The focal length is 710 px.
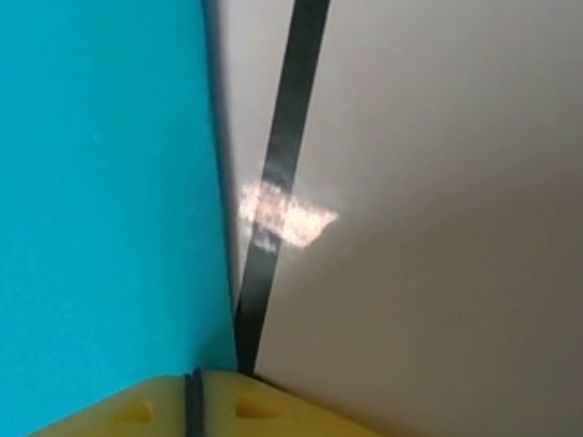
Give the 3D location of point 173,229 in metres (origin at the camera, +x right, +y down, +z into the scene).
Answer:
(-0.015, 0.001, 0.089)

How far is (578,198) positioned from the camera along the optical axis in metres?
0.065

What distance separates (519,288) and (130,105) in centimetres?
4.8

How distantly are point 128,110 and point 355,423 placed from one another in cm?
4.6

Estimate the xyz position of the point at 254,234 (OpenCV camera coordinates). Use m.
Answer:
(-0.004, 0.002, 0.084)

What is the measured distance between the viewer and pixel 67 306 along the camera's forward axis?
0.345 ft

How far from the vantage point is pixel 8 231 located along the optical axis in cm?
10.8

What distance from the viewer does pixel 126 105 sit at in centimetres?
8.6

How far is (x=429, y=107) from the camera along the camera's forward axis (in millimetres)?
69

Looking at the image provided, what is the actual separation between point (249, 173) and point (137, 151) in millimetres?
16

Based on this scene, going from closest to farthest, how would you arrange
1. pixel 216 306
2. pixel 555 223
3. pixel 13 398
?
1. pixel 555 223
2. pixel 216 306
3. pixel 13 398

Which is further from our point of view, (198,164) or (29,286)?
(29,286)

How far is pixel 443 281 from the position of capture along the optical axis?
0.074 meters

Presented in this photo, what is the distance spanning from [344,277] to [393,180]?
0.013 meters

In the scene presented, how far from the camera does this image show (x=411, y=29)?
68mm

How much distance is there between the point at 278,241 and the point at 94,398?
0.046m

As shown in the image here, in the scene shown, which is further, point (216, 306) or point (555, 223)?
point (216, 306)

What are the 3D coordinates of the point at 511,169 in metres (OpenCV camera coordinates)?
(0.020, -0.005, 0.067)

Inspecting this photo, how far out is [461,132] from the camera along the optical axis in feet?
0.224

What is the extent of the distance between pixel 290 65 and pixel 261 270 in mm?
25

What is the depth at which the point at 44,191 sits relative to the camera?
0.328ft

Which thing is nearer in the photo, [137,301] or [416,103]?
[416,103]

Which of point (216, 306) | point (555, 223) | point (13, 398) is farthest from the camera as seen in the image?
point (13, 398)
